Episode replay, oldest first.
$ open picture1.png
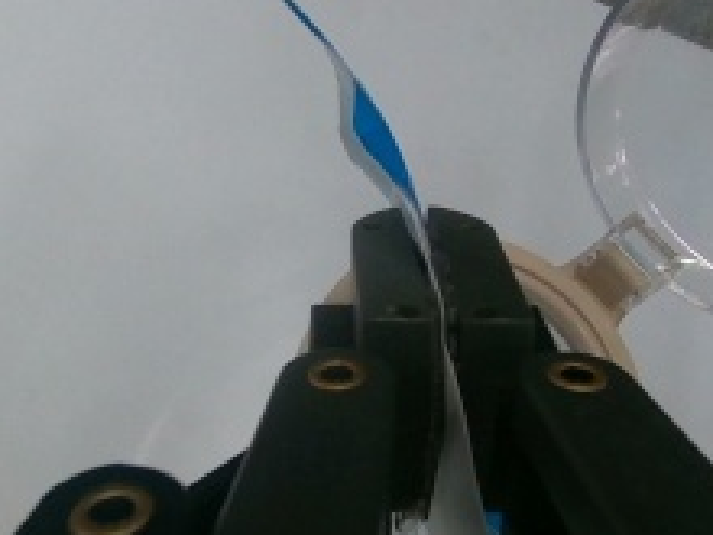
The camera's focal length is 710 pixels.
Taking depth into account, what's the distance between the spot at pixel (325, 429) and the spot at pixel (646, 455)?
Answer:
1.2 inches.
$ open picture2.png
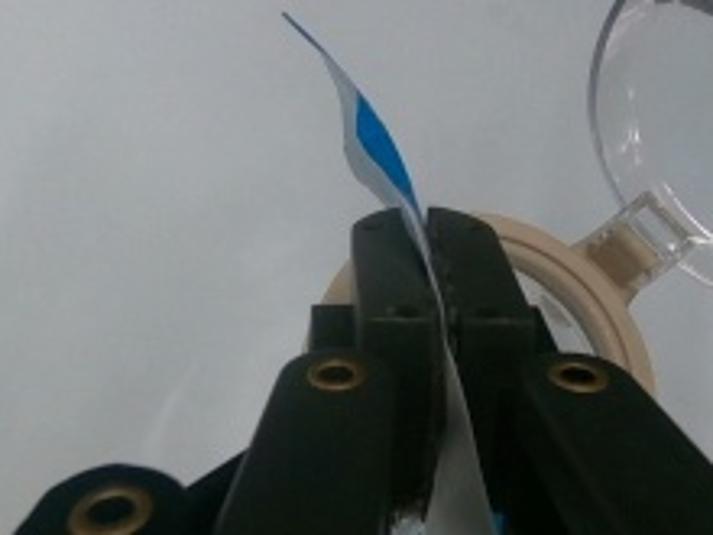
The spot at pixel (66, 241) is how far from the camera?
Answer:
9.6 inches.
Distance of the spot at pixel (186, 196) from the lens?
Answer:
10.2 inches.
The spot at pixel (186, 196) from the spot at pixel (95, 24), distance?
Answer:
3.3 inches.
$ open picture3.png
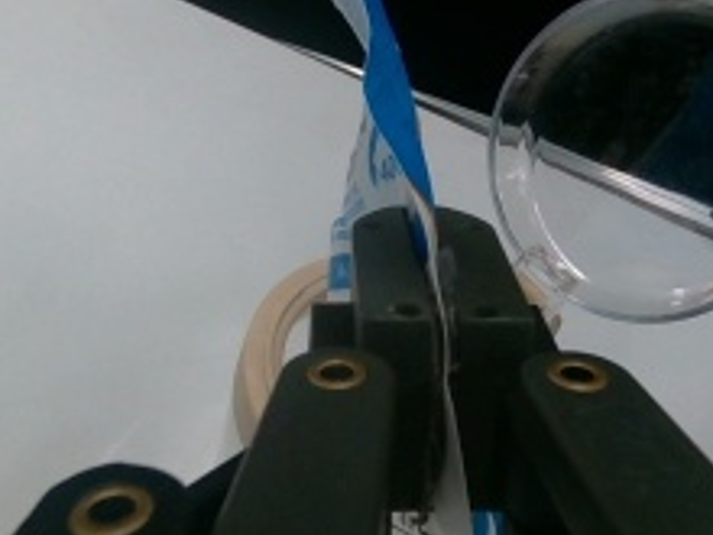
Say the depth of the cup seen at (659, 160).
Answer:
7.0 inches.
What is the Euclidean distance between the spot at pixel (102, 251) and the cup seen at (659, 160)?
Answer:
8.6 inches.
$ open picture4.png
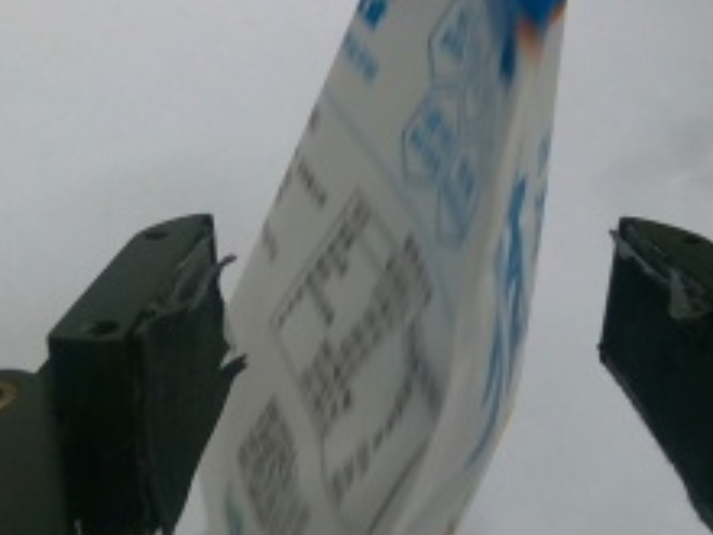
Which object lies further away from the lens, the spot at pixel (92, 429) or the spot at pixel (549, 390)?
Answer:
The spot at pixel (549, 390).
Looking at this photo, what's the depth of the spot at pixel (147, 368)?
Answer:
3.0 inches.
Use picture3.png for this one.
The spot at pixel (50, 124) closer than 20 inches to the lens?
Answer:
Yes.
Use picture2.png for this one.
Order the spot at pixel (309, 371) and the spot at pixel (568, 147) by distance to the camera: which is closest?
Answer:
The spot at pixel (309, 371).
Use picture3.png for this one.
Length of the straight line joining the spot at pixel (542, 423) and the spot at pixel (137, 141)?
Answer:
12.2 inches.
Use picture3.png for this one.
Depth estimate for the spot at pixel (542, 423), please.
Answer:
2.8 inches.
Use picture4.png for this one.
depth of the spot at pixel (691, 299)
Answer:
3.5 inches.
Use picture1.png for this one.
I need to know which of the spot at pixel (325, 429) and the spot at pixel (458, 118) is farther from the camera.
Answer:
The spot at pixel (458, 118).
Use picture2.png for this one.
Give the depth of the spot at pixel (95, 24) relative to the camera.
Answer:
11.1 inches.
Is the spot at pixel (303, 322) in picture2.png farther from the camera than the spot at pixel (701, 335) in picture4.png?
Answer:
Yes.
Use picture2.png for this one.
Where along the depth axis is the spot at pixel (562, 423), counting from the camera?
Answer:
2.8 inches.
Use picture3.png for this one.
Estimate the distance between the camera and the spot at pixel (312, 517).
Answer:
2.3 inches.
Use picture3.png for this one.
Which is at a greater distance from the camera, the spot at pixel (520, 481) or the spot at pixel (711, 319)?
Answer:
The spot at pixel (711, 319).
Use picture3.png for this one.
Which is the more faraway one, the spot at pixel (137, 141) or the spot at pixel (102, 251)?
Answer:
The spot at pixel (137, 141).
